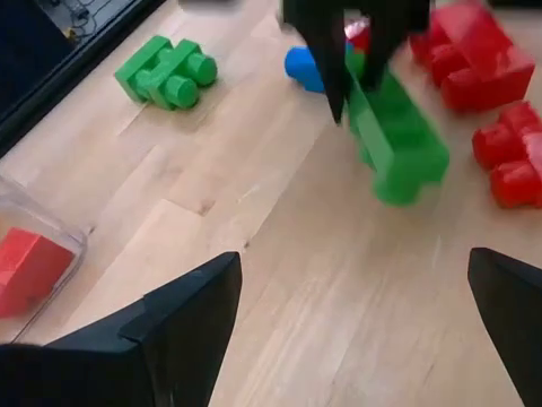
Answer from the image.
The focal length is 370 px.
Suppose I mirror this picture across its vertical axis. Would the red block at [24, 269] then appear on the left or right?
(A) left (B) right
(B)
Seen by the camera, which item is not farther right, the red block at [24, 269] or the green block at [162, 75]?
(A) the red block (B) the green block
(A)
Zoomed in at the top of this image and scrolling down, which of the red block at [24, 269] or the green block at [162, 75] comes into view first?
(A) the green block (B) the red block
(A)
Suppose the small blue block at [299, 66] leans over sideways onto the green block at [162, 75]. Which side of the small blue block at [299, 66] should be propped, right or left, camera's view?
(A) right (B) left
(B)
